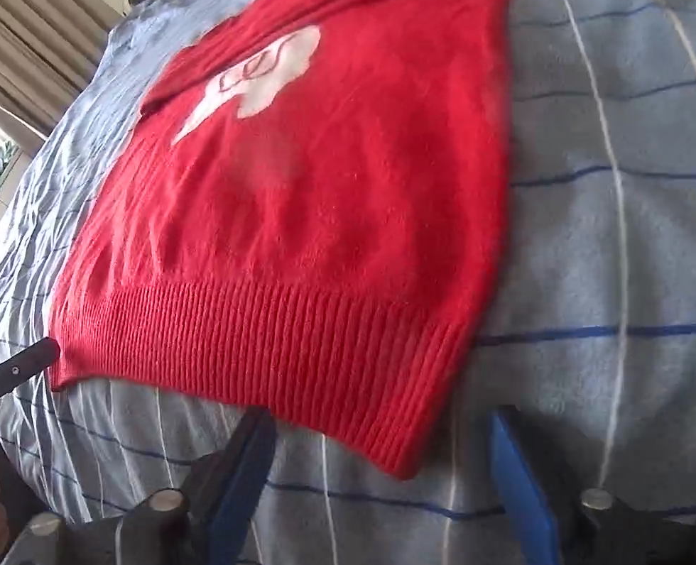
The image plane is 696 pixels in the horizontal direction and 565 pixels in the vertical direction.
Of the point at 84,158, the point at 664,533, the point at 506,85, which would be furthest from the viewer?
the point at 84,158

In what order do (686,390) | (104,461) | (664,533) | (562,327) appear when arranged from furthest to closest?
(104,461), (562,327), (686,390), (664,533)

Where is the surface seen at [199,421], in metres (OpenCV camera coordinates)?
(-0.064, 0.058, 0.172)

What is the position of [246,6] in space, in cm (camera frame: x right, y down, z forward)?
(-13.5, -35.3, 47.0)

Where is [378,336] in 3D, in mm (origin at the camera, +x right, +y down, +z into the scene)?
(9, 16, 130)

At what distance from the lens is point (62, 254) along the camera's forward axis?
350 millimetres

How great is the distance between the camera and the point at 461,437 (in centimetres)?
11.4

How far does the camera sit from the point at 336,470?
13.7cm

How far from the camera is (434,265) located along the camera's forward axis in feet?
0.420

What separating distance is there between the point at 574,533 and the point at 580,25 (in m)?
0.198

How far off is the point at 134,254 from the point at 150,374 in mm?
73

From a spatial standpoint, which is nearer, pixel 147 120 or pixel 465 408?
pixel 465 408

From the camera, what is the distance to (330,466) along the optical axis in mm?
139

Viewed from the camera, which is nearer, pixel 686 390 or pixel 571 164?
pixel 686 390

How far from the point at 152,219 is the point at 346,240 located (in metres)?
0.137

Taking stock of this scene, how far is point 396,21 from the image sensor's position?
0.215 meters

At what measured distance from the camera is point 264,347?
0.152m

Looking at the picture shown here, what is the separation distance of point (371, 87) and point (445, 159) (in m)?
0.068

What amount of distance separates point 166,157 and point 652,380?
29.0 centimetres

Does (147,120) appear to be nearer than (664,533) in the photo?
No

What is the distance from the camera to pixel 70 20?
176.7cm

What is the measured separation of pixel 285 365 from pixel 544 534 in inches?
3.96

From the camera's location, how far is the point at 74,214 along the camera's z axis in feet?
1.301
